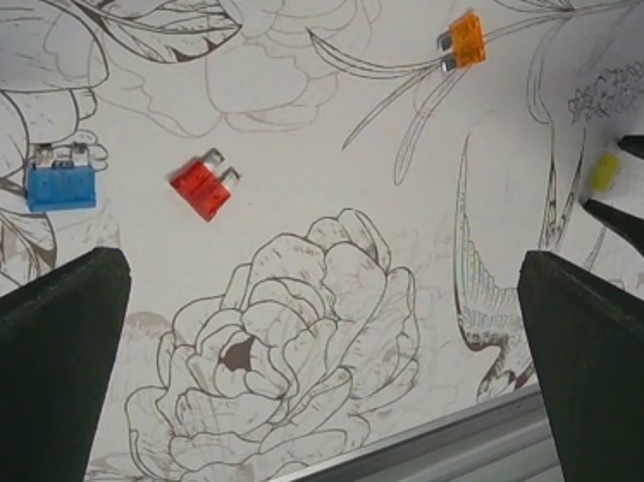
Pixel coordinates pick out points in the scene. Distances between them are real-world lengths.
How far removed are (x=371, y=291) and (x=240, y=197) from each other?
0.084 metres

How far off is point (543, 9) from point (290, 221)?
0.141 metres

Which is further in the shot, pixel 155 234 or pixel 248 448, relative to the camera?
pixel 248 448

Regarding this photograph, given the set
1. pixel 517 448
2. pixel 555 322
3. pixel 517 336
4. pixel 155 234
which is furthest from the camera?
pixel 517 448

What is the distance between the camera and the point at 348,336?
0.298 meters

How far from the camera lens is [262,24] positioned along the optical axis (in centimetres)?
21.3

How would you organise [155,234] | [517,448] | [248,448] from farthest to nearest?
[517,448] > [248,448] > [155,234]

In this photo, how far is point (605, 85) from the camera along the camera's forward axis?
1.050 feet

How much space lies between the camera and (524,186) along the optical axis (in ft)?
1.048

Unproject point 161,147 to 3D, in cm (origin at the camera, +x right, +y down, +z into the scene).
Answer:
(-5.1, -3.0, 21.3)

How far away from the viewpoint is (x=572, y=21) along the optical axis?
0.949 ft

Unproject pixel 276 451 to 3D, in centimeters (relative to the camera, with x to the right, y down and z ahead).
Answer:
(-2.0, 9.2, 30.6)

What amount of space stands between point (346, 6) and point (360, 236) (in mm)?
94

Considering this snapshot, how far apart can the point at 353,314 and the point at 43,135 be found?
0.497 feet

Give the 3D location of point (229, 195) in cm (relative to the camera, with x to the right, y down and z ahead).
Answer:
(-3.1, -1.6, 23.1)

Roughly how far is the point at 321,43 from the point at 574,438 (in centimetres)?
15.4

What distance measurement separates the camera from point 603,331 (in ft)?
0.342

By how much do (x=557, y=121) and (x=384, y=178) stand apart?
10.0cm

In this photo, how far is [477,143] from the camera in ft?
0.952

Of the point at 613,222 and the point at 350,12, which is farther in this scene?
the point at 613,222

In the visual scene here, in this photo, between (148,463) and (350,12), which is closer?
(350,12)

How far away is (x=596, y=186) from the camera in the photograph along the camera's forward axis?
13.79 inches

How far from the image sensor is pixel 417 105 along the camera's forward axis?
262mm
